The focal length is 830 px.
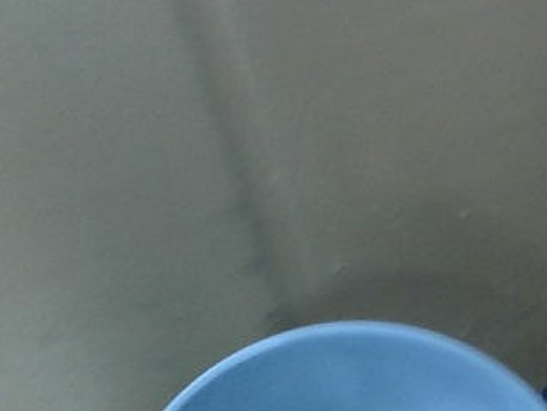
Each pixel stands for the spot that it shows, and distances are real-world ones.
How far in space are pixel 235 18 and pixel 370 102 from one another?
5.3 centimetres

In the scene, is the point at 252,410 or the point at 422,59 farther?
the point at 422,59

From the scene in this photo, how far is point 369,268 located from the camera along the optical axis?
0.898 ft

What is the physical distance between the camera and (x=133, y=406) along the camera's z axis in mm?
280

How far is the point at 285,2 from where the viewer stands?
28.4cm

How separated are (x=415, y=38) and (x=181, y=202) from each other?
0.10 meters

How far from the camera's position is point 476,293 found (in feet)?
0.88

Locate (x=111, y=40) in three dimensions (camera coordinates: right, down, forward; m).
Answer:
(-0.052, -0.054, 0.290)

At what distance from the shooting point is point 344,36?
281mm

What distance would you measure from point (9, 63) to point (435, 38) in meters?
0.14

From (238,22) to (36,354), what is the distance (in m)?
0.13

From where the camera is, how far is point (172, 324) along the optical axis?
0.920ft

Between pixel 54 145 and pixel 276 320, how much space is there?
0.307ft

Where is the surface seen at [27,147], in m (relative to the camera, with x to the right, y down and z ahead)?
(-0.080, -0.019, 0.290)

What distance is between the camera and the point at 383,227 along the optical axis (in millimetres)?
274

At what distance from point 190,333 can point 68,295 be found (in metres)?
0.04

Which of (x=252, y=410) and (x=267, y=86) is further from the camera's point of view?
(x=267, y=86)

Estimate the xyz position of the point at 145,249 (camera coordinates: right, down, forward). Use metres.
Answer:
(-0.042, 0.015, 0.283)

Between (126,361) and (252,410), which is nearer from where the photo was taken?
(252,410)

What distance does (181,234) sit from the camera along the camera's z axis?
28.2cm

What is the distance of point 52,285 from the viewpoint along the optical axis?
286 mm
